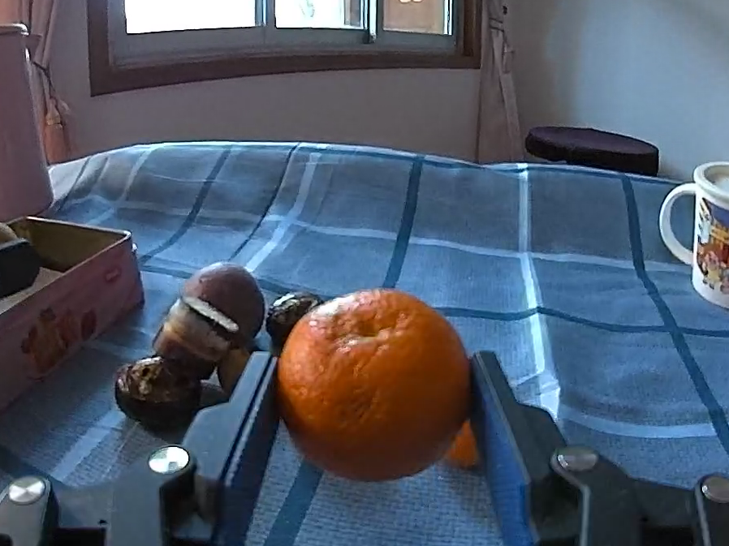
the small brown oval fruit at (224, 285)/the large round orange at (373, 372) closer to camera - the large round orange
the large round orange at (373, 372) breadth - 4.2 cm
